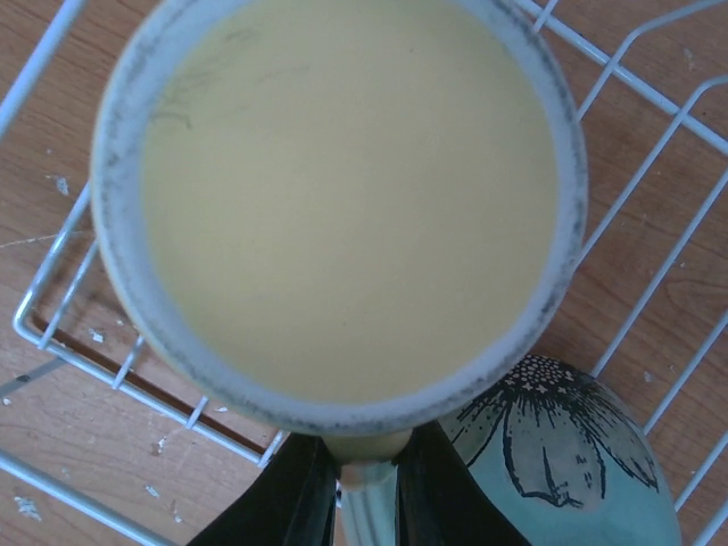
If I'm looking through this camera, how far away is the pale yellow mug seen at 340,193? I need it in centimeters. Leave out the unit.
6.0
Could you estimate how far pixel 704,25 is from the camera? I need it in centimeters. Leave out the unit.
17.4
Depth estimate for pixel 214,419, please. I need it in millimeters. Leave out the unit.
169
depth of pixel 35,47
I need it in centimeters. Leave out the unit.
15.7
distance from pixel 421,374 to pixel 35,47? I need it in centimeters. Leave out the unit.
18.4
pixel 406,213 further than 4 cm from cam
Yes
